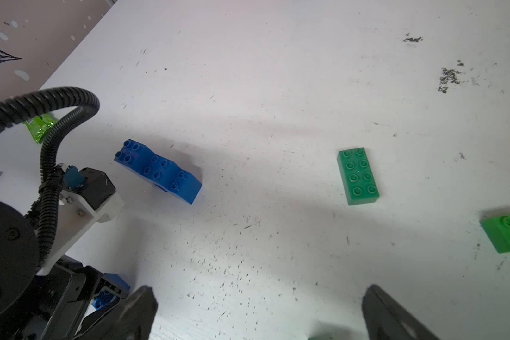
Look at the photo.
the blue lego assembly at pixel [158, 170] horizontal side vs hand ... Left
the blue lego assembly at pixel [158, 170] offset from the fingertips along pointing direction ... 17.9 cm
